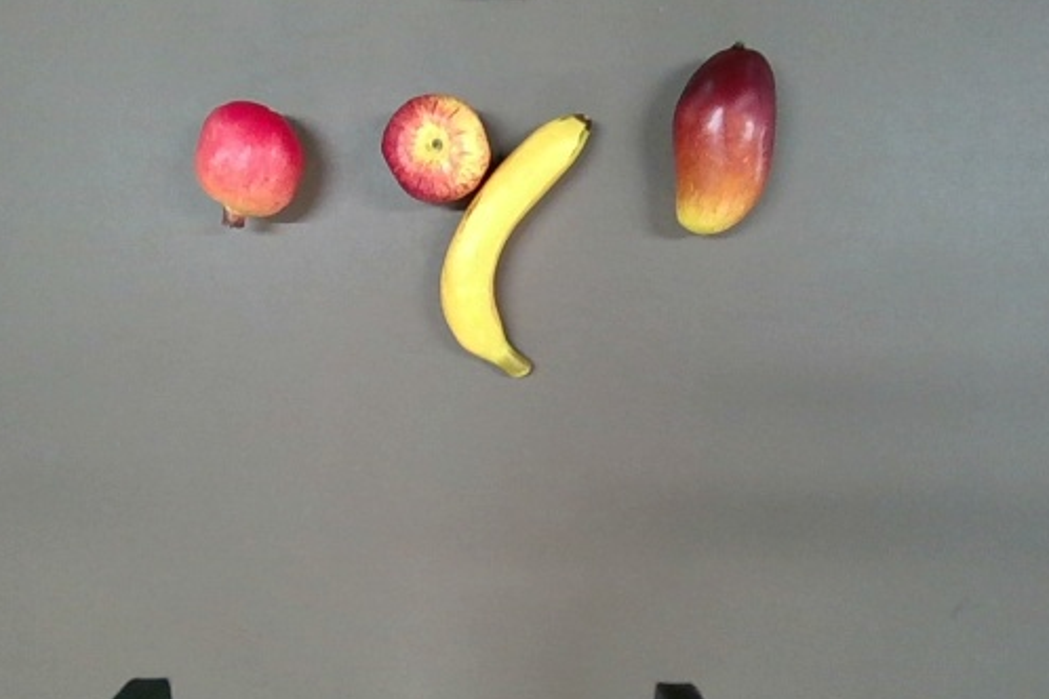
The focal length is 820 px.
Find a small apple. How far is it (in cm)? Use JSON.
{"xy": [437, 146], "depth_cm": 54.9}
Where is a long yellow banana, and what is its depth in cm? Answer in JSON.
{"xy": [529, 171], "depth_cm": 56.8}
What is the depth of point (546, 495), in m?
0.650
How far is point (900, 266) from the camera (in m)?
0.589
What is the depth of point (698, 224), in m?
0.564
